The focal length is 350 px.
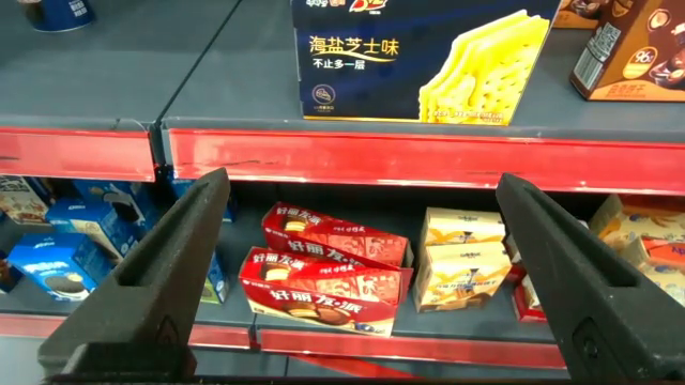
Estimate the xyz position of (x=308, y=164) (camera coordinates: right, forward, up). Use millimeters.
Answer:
(-26, 281, 22)

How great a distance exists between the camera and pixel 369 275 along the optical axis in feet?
1.714

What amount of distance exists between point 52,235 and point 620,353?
691 mm

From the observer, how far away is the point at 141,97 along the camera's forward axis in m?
0.304

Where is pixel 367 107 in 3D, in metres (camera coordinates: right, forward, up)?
(0.020, 0.263, 0.064)

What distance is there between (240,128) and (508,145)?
0.692 feet

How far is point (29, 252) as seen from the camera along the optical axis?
0.516 metres

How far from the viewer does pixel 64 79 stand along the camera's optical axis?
32.6 centimetres

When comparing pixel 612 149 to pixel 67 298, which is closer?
pixel 612 149

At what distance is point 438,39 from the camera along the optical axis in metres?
0.224

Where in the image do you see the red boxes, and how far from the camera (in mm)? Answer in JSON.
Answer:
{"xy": [325, 283], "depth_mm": 518}

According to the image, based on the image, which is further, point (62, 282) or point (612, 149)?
point (62, 282)

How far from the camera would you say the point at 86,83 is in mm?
320

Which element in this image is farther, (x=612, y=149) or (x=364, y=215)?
(x=364, y=215)

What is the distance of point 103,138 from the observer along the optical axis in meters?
0.281

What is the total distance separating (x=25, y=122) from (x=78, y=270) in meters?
0.340

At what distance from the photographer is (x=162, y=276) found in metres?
0.077

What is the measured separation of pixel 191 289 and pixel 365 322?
0.495 metres
